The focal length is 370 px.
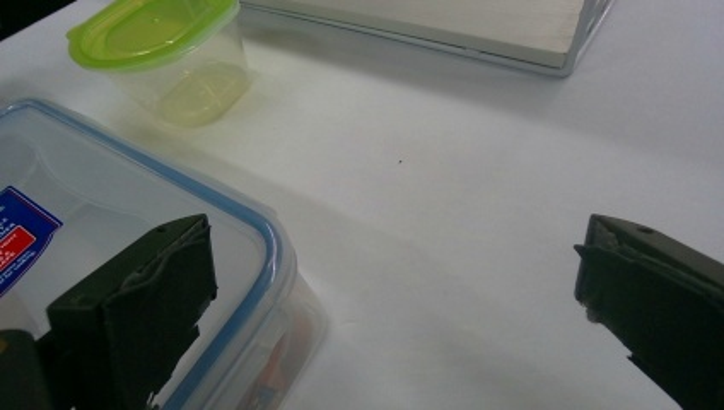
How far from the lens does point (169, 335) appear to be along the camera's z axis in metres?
0.071

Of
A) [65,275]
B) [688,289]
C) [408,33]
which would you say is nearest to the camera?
[688,289]

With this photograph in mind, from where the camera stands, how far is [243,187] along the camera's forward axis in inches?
8.50

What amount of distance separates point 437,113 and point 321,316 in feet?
0.437

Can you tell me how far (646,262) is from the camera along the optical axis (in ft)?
0.220

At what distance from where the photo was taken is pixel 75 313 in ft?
0.181

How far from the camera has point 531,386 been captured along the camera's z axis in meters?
0.133

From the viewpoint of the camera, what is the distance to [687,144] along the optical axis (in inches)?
6.99

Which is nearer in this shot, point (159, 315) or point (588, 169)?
point (159, 315)

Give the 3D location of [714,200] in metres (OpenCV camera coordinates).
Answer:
(0.152, -0.002, 0.159)

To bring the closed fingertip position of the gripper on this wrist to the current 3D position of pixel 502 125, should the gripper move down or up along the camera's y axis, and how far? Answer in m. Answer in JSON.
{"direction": "up", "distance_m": 0.050}

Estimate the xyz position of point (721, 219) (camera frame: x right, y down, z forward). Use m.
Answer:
(0.150, 0.006, 0.154)

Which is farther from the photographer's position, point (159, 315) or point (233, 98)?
point (233, 98)

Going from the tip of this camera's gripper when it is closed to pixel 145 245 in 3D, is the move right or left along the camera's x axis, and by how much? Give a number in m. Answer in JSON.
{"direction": "left", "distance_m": 0.052}

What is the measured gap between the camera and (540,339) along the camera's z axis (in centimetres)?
14.1

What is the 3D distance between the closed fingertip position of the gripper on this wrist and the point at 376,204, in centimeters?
7.9

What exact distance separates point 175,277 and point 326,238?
0.114 metres

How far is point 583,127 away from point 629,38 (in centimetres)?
8.4

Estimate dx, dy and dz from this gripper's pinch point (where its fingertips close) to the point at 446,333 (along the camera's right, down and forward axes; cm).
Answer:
(2.5, 4.5, 3.6)

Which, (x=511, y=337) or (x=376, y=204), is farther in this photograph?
(x=376, y=204)

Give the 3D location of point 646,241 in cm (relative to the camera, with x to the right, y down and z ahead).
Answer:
(5.4, 0.7, 7.0)

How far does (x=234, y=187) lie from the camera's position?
217 mm

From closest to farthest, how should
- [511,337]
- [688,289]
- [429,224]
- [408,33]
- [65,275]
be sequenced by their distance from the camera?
[688,289] → [511,337] → [429,224] → [65,275] → [408,33]

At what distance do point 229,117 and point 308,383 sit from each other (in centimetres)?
18.4

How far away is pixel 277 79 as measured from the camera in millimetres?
270

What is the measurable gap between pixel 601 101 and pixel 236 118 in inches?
8.79

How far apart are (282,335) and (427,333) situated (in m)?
0.062
